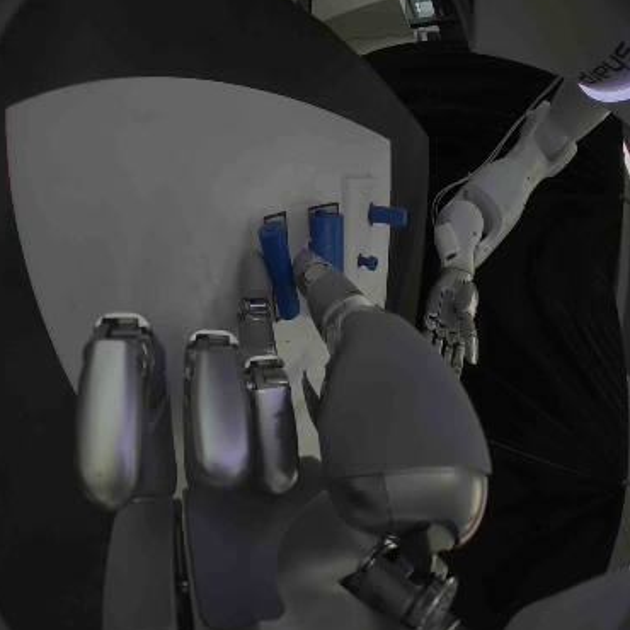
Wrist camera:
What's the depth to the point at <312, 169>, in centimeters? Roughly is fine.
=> Around 17 centimeters.
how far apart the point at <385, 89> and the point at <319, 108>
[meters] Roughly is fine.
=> My estimate is 0.20 meters.
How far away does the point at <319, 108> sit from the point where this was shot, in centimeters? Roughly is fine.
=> It's about 16 centimeters away.
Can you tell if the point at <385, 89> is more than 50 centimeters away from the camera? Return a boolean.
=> False
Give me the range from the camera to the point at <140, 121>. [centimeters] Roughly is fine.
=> That's 7 centimeters.
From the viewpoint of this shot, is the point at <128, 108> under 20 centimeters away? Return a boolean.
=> True
